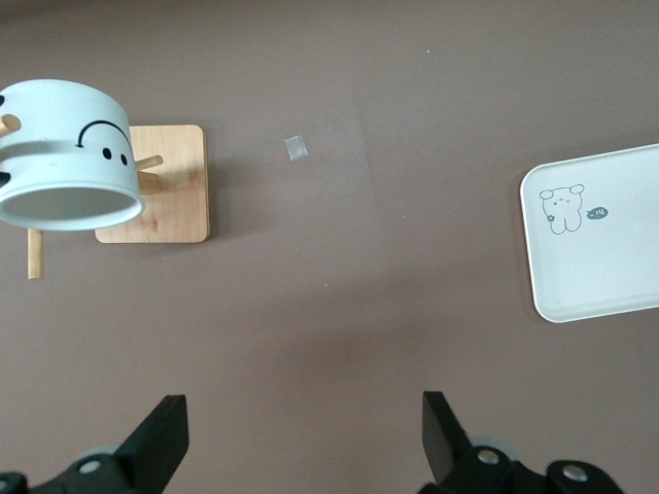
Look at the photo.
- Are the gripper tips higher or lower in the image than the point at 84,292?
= lower
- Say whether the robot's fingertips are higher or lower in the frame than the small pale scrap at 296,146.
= lower
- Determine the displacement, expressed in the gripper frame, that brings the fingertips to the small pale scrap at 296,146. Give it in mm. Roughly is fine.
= 41 to the left, 171 up, 396 forward
